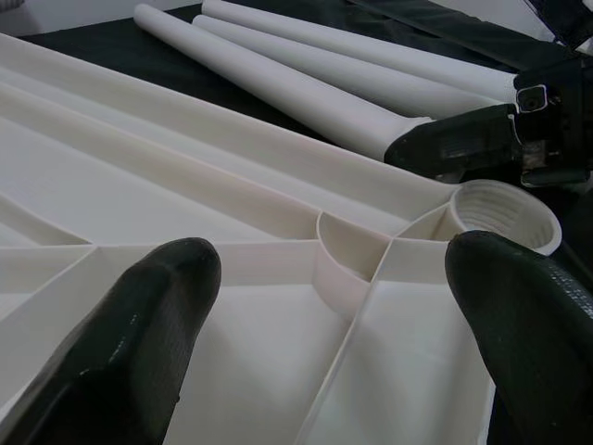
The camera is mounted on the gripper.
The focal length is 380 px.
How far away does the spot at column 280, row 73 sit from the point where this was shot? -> I'd say 29.8 cm.
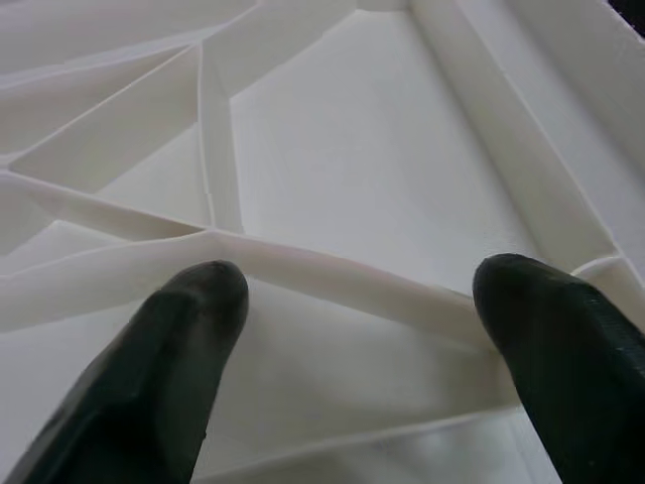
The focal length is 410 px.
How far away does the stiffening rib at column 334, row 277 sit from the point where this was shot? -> I'd say 11.1 cm.
